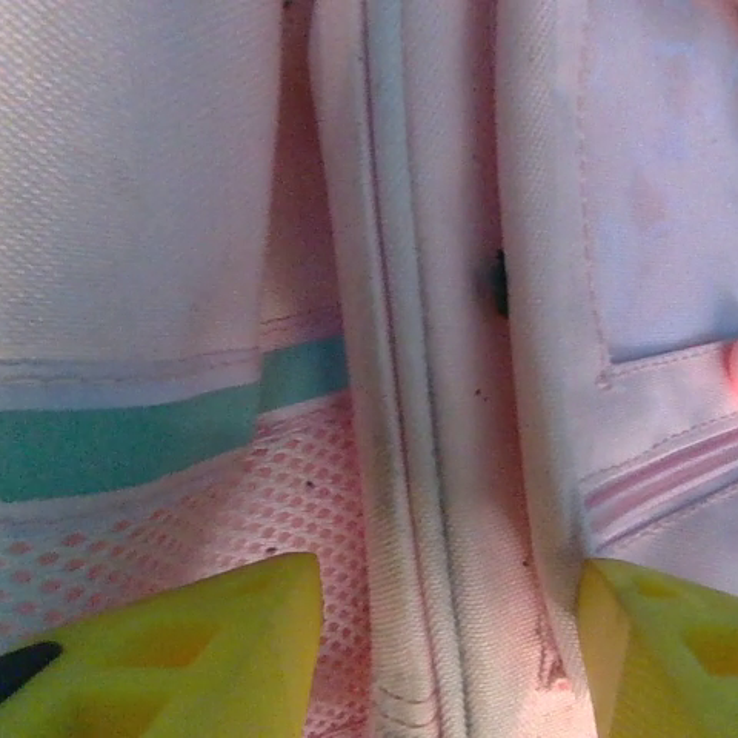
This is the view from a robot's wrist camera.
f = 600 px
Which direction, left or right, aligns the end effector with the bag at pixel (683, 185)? Right.
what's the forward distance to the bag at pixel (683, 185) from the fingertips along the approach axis Looks like 0.068 metres.
